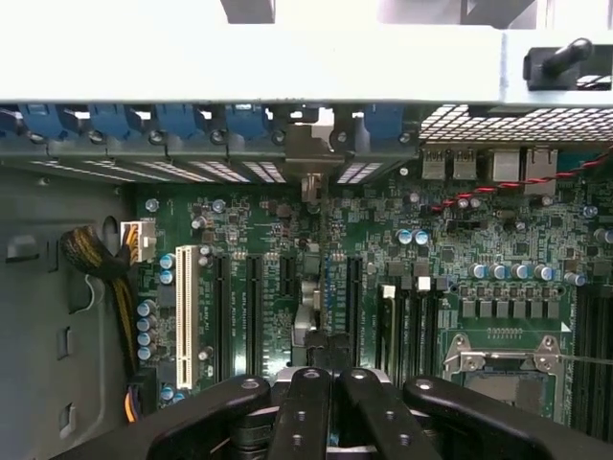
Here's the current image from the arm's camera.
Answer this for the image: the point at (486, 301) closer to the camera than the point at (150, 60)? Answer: no
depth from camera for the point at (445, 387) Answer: 101 mm
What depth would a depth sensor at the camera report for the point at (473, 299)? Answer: 233 mm
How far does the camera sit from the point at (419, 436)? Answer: 77 mm
